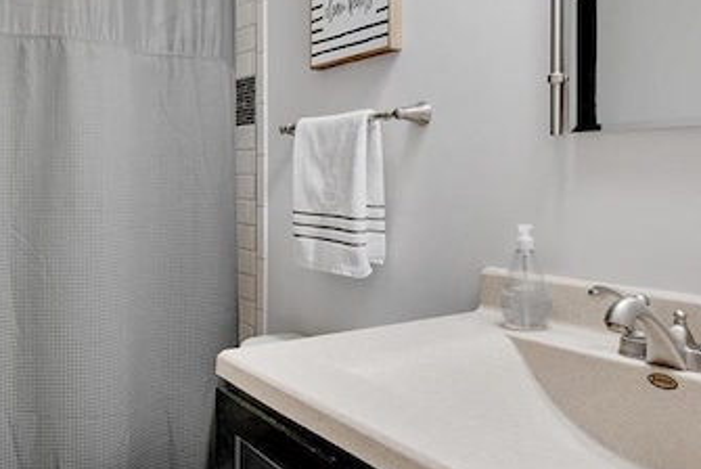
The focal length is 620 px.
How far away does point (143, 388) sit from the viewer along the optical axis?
1.54 m

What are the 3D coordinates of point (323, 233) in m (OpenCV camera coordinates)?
(-0.06, -0.01, 1.32)

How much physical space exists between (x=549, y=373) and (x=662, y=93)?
417mm

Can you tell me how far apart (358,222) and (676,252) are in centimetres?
55

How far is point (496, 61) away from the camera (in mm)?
1087

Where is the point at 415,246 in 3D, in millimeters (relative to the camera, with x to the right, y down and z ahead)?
(125, 20, 1269)

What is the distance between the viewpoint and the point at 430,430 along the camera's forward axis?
0.62 m

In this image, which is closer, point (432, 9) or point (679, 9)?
point (679, 9)

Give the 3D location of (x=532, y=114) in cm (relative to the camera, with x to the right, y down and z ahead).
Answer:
(29, -20, 104)

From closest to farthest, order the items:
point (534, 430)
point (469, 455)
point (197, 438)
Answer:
1. point (469, 455)
2. point (534, 430)
3. point (197, 438)

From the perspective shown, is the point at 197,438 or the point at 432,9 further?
the point at 197,438

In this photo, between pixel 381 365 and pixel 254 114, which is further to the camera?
pixel 254 114

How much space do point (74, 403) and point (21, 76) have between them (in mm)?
752

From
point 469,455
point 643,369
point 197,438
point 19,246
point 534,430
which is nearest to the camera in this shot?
point 469,455

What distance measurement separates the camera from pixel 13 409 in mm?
1334

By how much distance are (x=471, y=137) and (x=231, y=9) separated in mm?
858

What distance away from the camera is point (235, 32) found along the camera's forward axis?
5.79ft

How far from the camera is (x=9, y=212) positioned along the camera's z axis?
130 centimetres

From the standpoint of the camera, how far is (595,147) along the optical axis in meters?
0.97

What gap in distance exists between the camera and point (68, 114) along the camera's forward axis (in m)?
1.33

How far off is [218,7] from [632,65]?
108 cm

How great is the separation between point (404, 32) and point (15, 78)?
2.82 ft

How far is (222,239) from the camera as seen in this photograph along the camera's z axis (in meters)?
1.65
